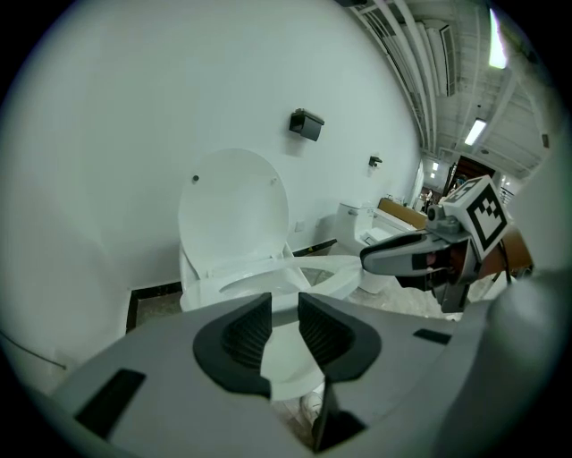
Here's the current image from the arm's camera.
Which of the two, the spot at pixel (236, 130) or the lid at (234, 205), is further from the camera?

The spot at pixel (236, 130).

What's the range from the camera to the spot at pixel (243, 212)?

0.434 meters.

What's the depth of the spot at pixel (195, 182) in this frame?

0.323 meters.

